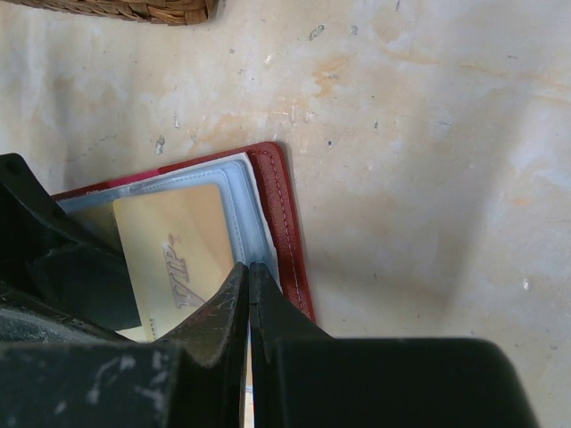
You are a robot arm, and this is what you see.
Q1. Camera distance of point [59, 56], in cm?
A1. ~19.8 centimetres

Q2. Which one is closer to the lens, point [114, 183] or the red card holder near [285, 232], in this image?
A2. the red card holder near [285, 232]

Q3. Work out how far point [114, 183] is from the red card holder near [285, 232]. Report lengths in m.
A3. ~0.102 metres

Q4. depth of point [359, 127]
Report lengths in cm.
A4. ~12.8 centimetres

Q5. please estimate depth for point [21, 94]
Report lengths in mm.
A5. ~222 millimetres

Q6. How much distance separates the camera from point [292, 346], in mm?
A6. ~36 millimetres

